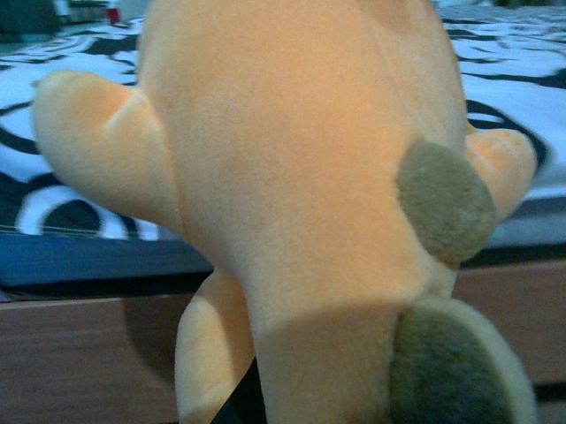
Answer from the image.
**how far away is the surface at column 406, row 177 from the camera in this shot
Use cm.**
6.5 centimetres

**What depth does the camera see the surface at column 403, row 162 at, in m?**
0.066 metres

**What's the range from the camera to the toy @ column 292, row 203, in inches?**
2.6 inches

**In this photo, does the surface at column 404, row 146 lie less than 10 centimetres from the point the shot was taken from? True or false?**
True

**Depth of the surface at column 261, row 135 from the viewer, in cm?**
7.2 centimetres

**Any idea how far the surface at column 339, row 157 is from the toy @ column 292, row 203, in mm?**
12 millimetres

